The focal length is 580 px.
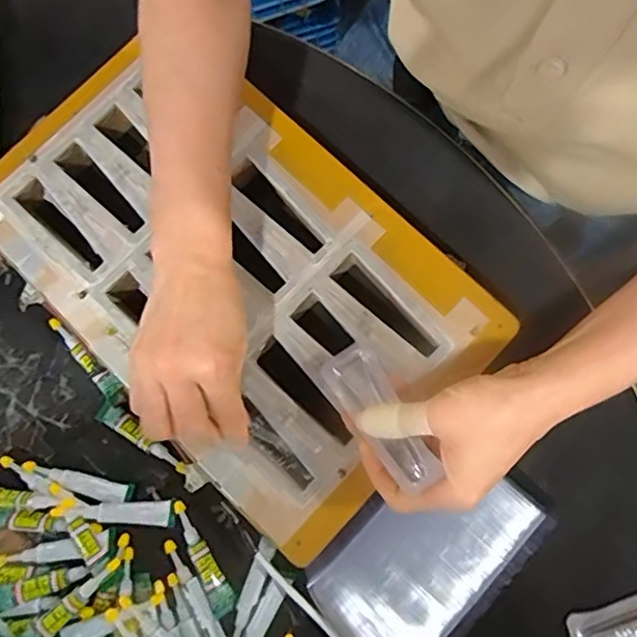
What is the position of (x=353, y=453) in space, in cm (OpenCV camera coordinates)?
(2.5, 9.2, 40.4)

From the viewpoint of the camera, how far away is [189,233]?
0.37 metres

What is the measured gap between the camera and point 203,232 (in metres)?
0.37

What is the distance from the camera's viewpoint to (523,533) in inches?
15.54

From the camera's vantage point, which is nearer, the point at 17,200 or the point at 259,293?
the point at 259,293

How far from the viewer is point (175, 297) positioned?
1.197ft

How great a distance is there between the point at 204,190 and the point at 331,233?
10.4 cm

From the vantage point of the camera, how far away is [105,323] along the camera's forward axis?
1.446 ft

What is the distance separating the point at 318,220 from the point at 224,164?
0.09 m

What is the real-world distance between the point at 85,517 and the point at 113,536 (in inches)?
0.95

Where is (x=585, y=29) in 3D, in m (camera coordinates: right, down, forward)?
(0.103, -0.111, 0.211)

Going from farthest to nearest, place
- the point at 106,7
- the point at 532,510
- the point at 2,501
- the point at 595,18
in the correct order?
the point at 106,7, the point at 2,501, the point at 532,510, the point at 595,18

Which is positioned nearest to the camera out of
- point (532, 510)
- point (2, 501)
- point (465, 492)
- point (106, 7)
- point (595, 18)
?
point (595, 18)

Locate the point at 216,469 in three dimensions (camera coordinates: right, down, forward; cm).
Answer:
(-6.9, 10.3, 41.5)

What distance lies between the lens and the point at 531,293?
0.45m

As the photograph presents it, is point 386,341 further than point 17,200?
No

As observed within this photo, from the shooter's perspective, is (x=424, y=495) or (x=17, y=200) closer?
(x=424, y=495)

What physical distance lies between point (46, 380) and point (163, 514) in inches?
5.57

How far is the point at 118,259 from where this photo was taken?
0.45 m

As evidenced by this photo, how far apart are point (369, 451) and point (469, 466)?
63 mm

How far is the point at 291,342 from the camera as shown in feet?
1.38

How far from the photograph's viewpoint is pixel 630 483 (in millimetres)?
418

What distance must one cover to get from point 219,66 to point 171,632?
38.1cm
